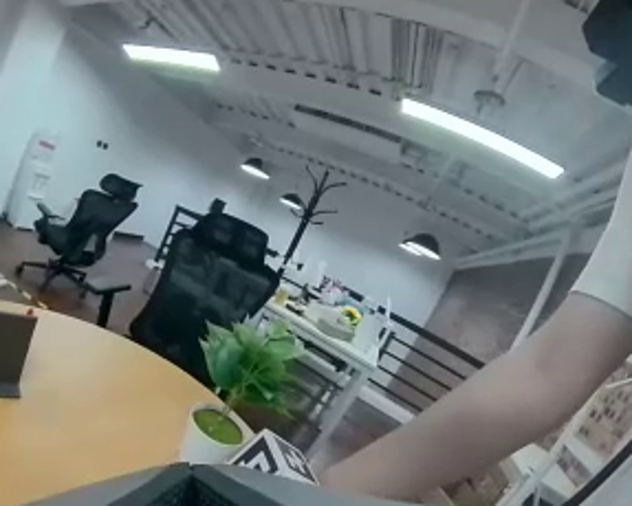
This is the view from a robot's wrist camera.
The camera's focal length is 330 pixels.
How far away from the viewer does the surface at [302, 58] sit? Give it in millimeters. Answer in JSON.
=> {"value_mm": 3534}
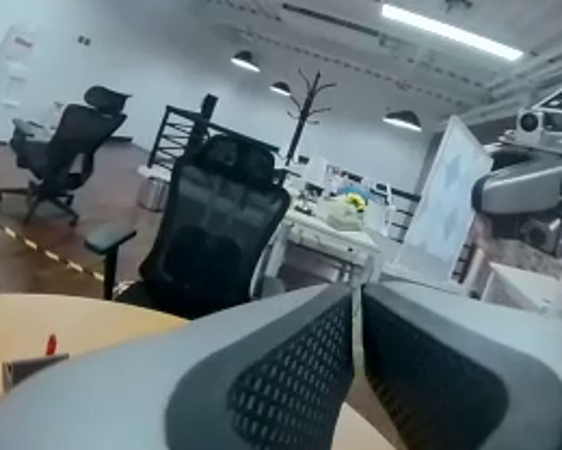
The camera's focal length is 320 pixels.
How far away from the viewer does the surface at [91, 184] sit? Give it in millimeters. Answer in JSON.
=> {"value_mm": 3454}
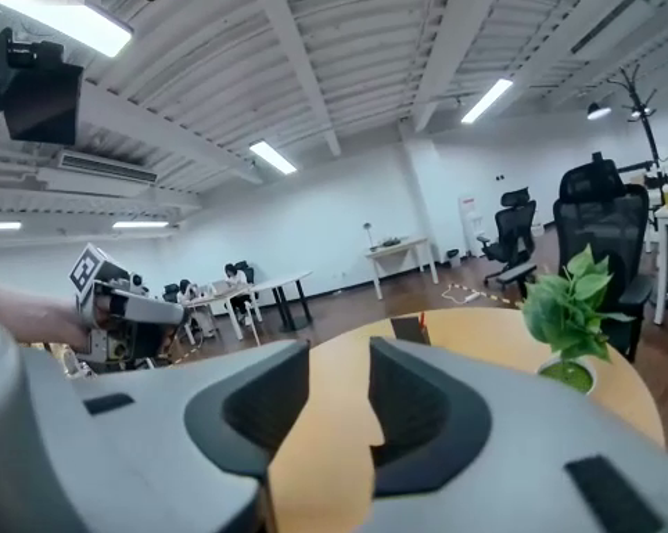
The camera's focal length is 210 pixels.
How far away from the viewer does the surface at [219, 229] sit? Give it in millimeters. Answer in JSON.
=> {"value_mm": 4418}
